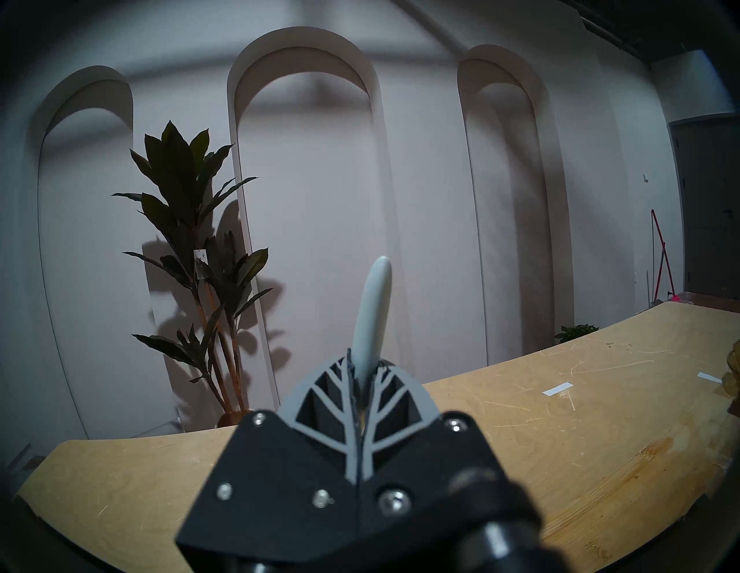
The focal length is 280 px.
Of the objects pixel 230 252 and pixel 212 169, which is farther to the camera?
pixel 230 252

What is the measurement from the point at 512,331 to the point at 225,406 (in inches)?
74.88

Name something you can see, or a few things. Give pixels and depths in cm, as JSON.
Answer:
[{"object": "knife", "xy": [372, 313], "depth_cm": 11.4}]

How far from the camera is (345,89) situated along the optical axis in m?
1.59

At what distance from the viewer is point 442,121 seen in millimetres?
1534

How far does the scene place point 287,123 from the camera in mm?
1528

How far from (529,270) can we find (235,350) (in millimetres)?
2005

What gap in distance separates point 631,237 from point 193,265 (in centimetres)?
311.7

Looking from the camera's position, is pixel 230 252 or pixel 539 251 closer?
pixel 230 252

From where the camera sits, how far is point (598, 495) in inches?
5.74

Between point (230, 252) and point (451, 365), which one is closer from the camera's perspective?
point (230, 252)

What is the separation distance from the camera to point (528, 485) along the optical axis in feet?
0.64

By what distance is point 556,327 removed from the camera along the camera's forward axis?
80.53 inches

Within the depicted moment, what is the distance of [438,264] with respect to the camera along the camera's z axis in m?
1.60

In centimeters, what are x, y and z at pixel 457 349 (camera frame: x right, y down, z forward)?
(57.5, 39.8, 168.3)

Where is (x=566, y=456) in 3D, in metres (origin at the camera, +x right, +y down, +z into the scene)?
(0.181, 0.154, 0.214)

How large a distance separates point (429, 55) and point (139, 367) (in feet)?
8.11

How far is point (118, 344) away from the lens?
1385 mm
